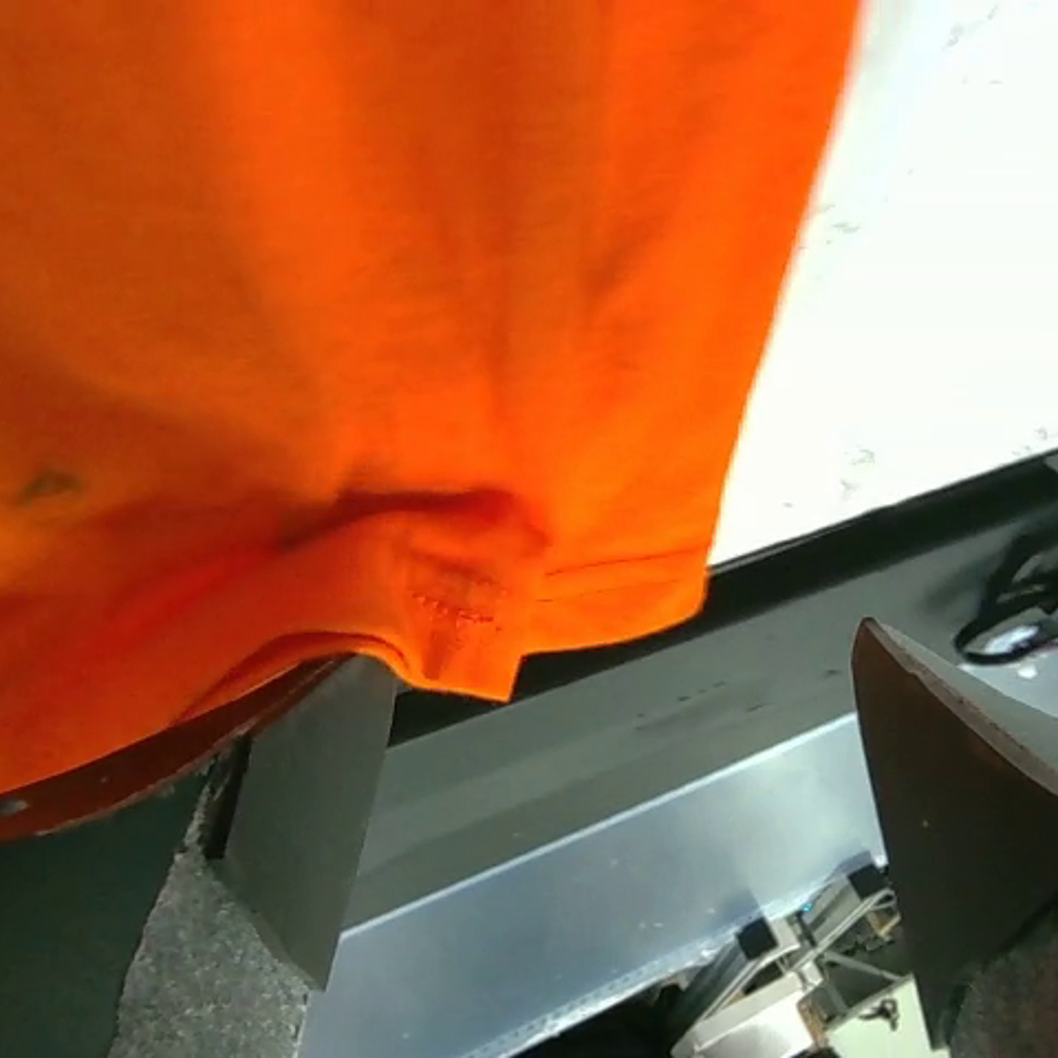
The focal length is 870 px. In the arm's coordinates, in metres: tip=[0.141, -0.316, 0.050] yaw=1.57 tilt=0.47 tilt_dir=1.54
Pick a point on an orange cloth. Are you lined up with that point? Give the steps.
Orange cloth: pixel (338, 325)
Going straight down, the gripper lands at: (541, 510)
Gap right in the picture: about -0.025 m
Gap up in the picture: about 0.050 m
Picture right, in the arm's axes = (cos(yaw), sin(yaw)) = (cos(1.57), sin(1.57)) = (0.001, 1.000)
Picture up, in the arm's axes = (-sin(yaw), cos(yaw)) = (-1.000, 0.001)
Move = gap right * picture right + gap up * picture up = -0.025 * (0.001, 1.000) + 0.050 * (-1.000, 0.001) = (-0.050, -0.025) m
Goal = tip + move = (0.141, -0.316) + (-0.050, -0.025) = (0.091, -0.341) m
Distance to move = sqrt((-0.050)^2 + (-0.025)^2) = 0.056 m
Lined up (within 0.02 m)? 0.056 >= 0.02, so no
